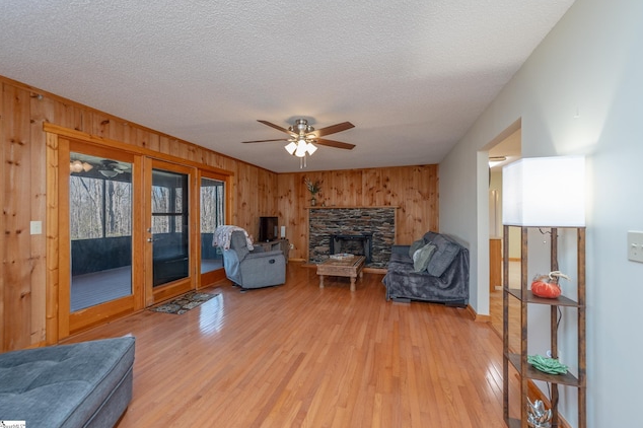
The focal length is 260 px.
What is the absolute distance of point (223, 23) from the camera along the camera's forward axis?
5.09 ft

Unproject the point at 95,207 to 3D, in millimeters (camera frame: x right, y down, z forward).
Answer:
(-2606, -76, 3011)

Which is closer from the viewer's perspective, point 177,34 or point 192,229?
point 177,34

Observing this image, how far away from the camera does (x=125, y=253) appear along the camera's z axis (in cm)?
332

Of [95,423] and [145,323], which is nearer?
[95,423]

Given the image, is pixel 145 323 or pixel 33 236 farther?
pixel 145 323

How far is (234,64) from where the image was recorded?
1.97 meters

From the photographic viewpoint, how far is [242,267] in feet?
14.1

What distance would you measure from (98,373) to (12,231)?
1888 millimetres

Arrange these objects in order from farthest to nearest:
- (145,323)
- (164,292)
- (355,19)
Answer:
(164,292), (145,323), (355,19)

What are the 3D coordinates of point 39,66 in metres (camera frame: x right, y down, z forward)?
(-2.19, -1.14, 2.02)

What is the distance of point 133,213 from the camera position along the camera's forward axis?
3388 millimetres

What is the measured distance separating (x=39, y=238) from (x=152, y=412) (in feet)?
6.85

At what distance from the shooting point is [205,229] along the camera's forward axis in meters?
4.73

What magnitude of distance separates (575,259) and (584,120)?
721mm

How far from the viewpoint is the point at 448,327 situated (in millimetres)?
2959

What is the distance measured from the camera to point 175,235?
4.10 m

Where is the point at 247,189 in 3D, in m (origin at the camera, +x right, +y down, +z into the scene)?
(-1.65, -0.56, 5.86)

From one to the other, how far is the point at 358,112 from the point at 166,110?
2.10 metres

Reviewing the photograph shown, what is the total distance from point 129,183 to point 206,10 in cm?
274

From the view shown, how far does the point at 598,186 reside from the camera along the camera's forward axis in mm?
1245

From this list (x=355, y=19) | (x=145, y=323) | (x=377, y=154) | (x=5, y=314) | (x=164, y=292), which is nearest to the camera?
(x=355, y=19)

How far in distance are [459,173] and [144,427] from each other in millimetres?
4412
